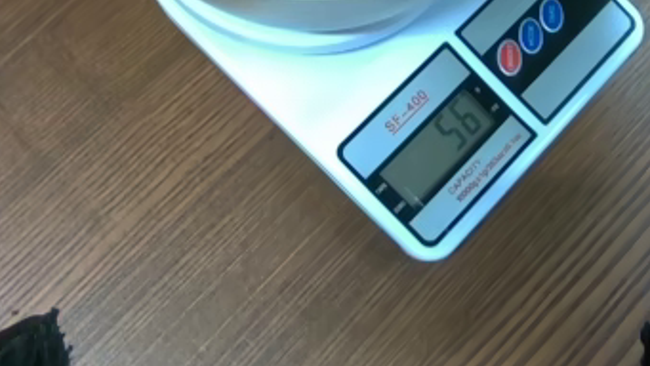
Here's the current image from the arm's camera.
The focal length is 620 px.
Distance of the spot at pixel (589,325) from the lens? 10.2 inches
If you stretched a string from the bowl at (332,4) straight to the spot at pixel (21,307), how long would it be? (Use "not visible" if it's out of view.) 7.1 inches
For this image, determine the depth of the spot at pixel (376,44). 10.0 inches
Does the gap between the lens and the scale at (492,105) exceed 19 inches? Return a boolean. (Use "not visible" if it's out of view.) false
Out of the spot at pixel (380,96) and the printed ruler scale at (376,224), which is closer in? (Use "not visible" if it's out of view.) not visible
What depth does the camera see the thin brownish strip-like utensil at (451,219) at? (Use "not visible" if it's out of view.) not visible
